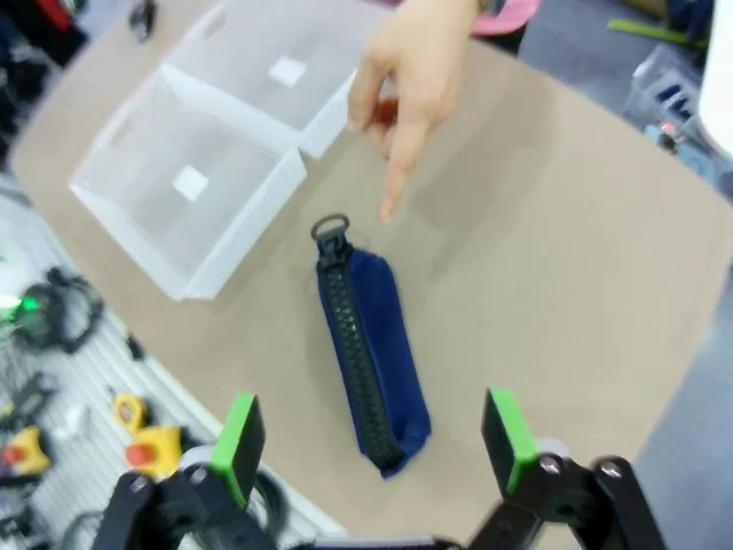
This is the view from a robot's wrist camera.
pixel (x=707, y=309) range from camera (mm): 376
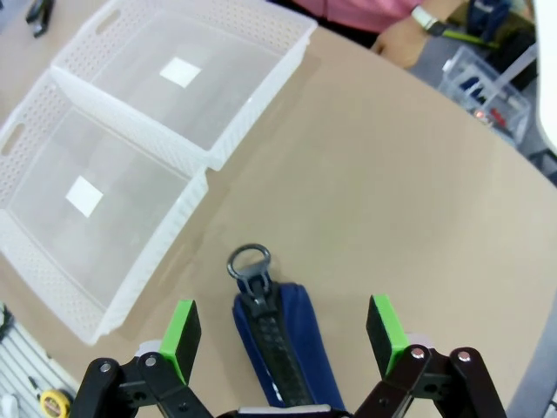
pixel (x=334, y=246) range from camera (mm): 345
